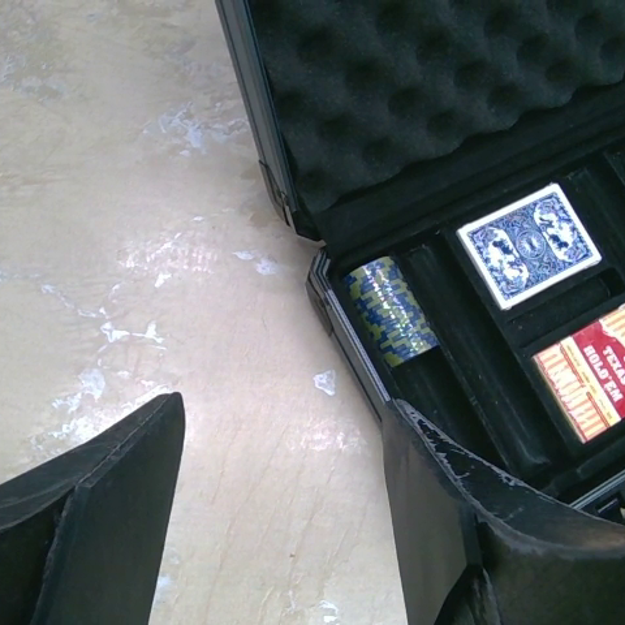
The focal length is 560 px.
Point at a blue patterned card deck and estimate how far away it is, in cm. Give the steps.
Location: (527, 244)
Opposite edges: (509, 205), (550, 285)
Size in the image = sqrt((550 - 509)**2 + (285 - 205)**2) = 90 px
Actual size ~ 6.4 cm
Depth = focal length * actual size / size in the image = 560 * 6.4 / 90 = 39.8 cm
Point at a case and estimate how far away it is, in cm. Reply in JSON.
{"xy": [435, 104], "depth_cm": 35.7}
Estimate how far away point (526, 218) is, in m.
0.404
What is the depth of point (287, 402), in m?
0.381
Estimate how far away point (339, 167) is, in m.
0.345
